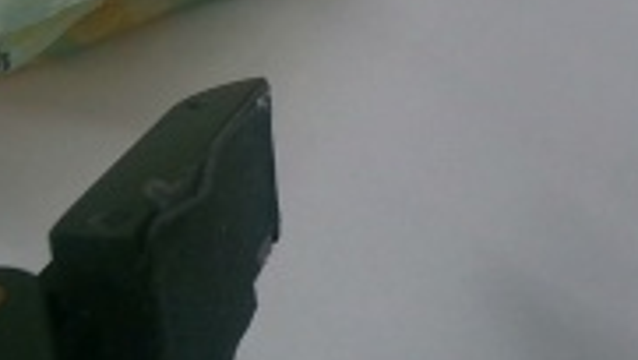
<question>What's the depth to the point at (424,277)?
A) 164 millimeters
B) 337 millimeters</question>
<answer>A</answer>
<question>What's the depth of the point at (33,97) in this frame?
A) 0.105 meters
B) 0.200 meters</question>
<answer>B</answer>
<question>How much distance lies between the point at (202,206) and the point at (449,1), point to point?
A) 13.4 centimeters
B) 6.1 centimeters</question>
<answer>A</answer>
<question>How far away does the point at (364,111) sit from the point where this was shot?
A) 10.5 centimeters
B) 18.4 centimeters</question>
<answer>B</answer>
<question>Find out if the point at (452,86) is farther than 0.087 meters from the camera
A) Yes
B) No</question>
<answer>A</answer>
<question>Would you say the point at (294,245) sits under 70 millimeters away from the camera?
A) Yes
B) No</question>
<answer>B</answer>
